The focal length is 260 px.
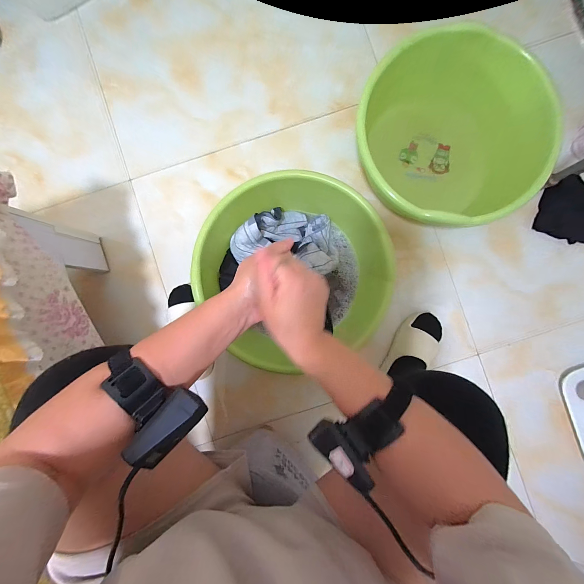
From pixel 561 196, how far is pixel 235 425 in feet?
3.674

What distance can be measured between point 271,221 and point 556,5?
1060mm

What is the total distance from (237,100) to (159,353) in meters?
0.834

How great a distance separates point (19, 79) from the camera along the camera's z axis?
0.754 metres

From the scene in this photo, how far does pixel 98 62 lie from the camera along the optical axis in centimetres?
76.3

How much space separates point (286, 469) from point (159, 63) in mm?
1160

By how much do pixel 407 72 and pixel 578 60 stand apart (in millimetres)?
587

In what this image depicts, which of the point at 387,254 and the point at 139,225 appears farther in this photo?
the point at 139,225

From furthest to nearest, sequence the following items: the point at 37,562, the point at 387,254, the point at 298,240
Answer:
the point at 298,240
the point at 387,254
the point at 37,562

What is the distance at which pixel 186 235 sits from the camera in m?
0.753

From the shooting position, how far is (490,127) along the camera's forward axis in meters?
0.632

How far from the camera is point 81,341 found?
0.544 m

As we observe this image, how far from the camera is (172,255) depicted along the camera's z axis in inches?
29.58

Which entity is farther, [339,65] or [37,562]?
[339,65]

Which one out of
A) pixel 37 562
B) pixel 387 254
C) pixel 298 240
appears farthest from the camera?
pixel 298 240

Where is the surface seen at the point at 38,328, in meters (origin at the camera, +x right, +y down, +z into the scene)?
(-0.462, 0.067, 0.470)

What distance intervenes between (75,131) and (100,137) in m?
0.073

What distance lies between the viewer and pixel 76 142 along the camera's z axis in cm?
75.9

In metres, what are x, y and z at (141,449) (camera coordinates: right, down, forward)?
(-0.129, 0.134, 0.220)

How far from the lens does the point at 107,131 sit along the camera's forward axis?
2.502 ft

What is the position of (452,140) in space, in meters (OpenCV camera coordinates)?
(0.448, -0.421, 0.718)

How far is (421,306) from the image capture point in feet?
2.394
